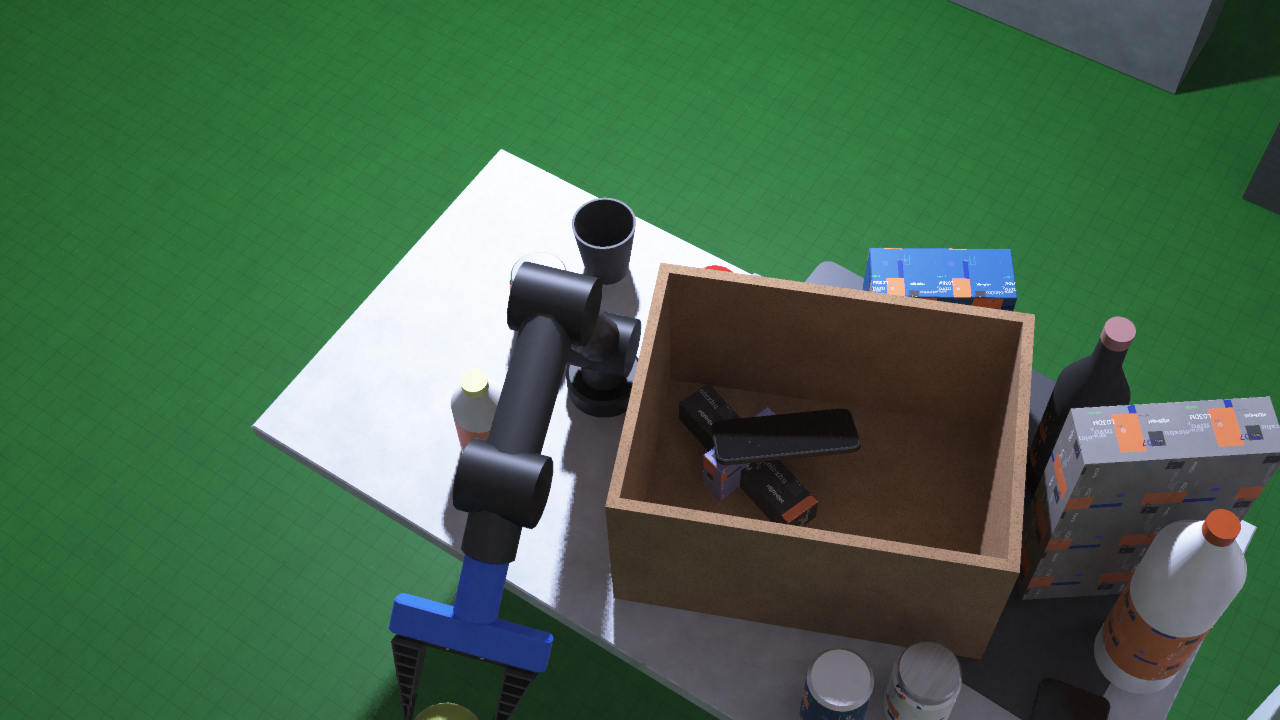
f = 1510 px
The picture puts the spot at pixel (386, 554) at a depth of 247 centimetres.
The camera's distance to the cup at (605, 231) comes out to 189 centimetres.
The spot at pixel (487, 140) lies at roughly 294 centimetres from the camera.
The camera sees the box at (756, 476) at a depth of 169 centimetres.
